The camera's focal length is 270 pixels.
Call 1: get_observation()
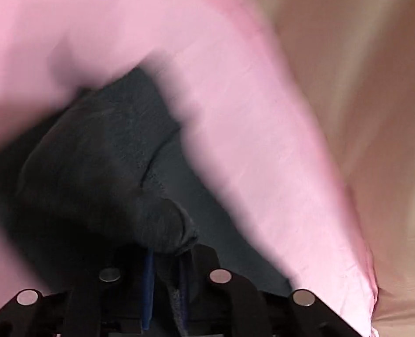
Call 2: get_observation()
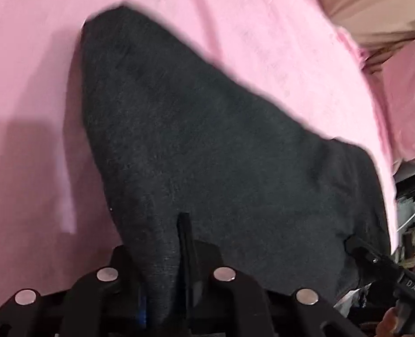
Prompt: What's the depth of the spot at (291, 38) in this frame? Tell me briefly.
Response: Looks like 37.5 cm.

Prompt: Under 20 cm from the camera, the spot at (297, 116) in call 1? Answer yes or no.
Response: no

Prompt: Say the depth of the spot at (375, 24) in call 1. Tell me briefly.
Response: 28.3 cm, roughly.

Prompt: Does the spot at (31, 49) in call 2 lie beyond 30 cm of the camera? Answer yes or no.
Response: no

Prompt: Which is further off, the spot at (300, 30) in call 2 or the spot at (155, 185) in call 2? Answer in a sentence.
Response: The spot at (300, 30) in call 2 is farther.

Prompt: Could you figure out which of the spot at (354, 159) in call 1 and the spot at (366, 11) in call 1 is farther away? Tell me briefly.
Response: The spot at (354, 159) in call 1, by depth.

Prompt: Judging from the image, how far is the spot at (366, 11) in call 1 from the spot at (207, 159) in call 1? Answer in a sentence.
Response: That's roughly 30.5 cm.

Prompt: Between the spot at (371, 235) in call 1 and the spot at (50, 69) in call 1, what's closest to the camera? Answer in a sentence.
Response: It looks like the spot at (50, 69) in call 1 is nearer.

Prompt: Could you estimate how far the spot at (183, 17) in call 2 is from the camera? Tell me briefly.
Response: Roughly 23.5 cm from the viewpoint.

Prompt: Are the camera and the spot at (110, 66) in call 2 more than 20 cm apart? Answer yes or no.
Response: no

